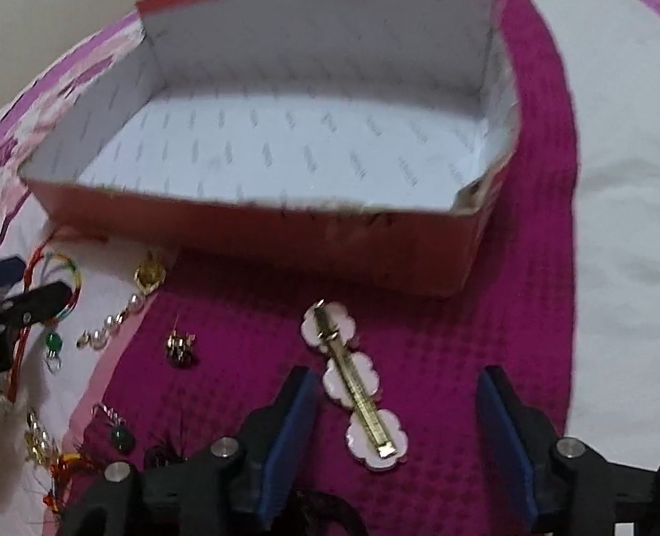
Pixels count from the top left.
Nearer to camera: the point at column 419, row 157, or the point at column 341, row 418?

the point at column 341, row 418

which of the flower hair clip at pixel column 355, row 386 and the point at column 254, row 498 does the camera see from farther away

the flower hair clip at pixel column 355, row 386

Would the point at column 634, row 151 be more than 10 centimetres from the camera in this shot? (Y/N)

Y

How much is the distance from the flower hair clip at pixel column 355, row 386 to the red box at pixel column 268, row 231? No need to be exact.

6 centimetres

How far back from the lens is the red box at pixel column 268, row 231? No need to be exact.

13 centimetres

Which one is deeper in the image, the point at column 500, row 262 or the point at column 602, row 86?

the point at column 602, row 86

The point at column 419, row 10 — depth? No need to be exact.

18 centimetres

